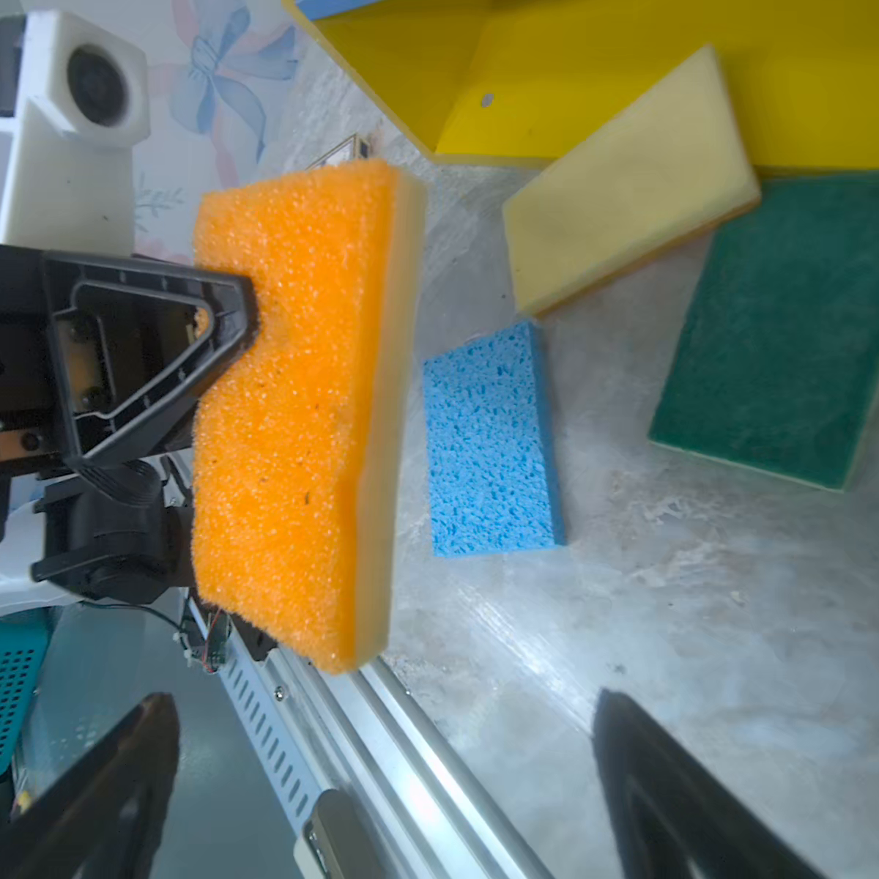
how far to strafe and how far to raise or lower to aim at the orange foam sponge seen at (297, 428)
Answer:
0.8 inches left, then 1.3 inches up
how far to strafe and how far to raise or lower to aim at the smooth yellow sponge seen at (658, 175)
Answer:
5.1 inches right, then 3.5 inches up
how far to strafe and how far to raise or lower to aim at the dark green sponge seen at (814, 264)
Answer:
6.9 inches right, then 2.3 inches up
